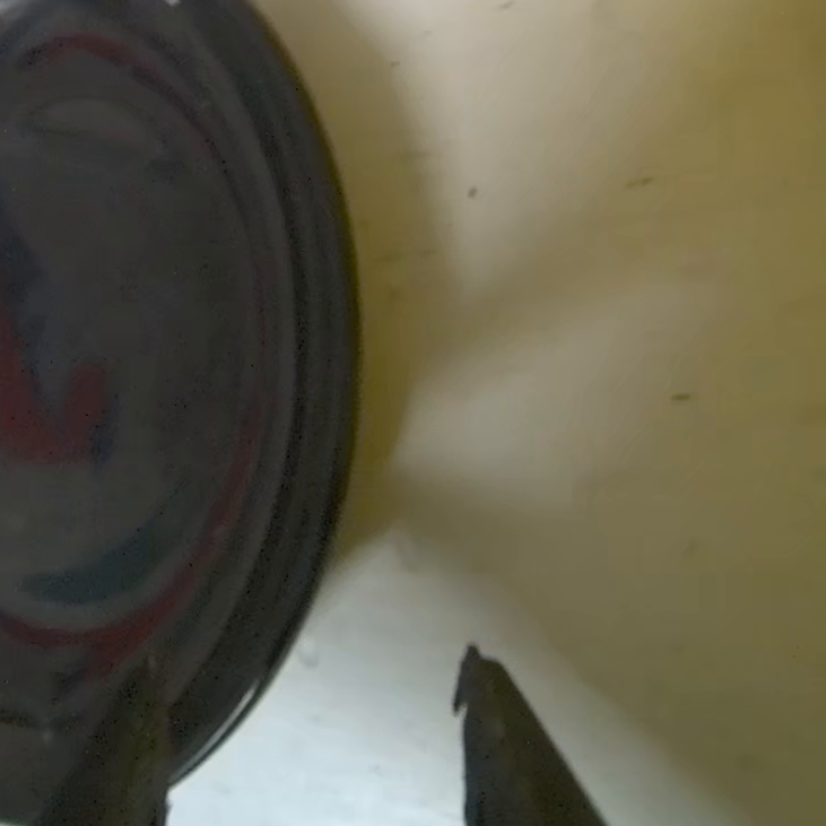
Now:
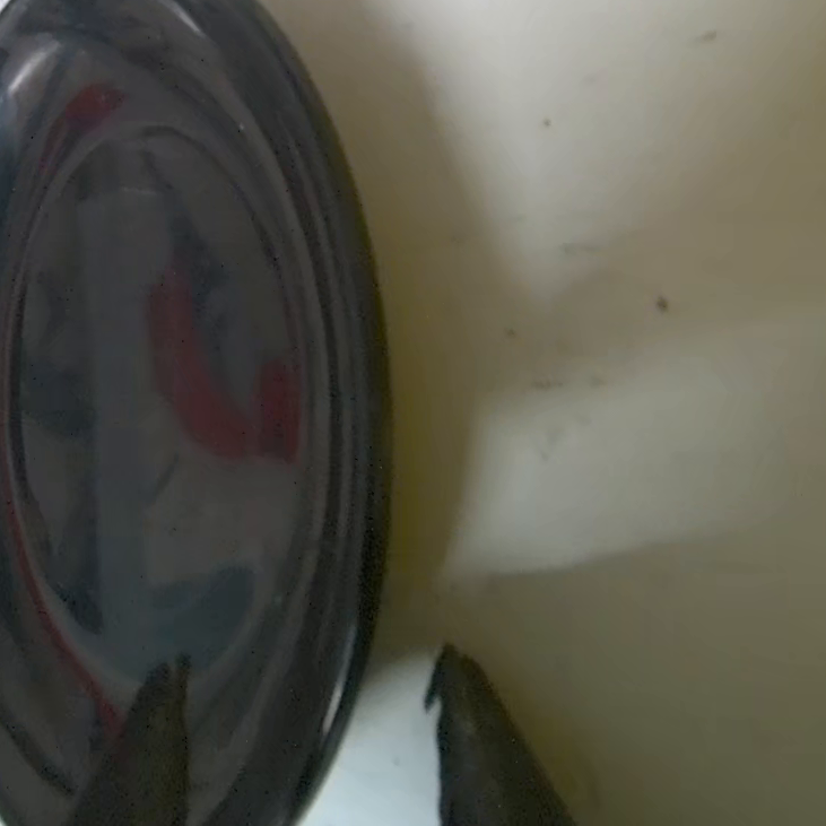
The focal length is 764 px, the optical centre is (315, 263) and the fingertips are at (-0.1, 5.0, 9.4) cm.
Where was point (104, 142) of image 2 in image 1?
[46, 100]
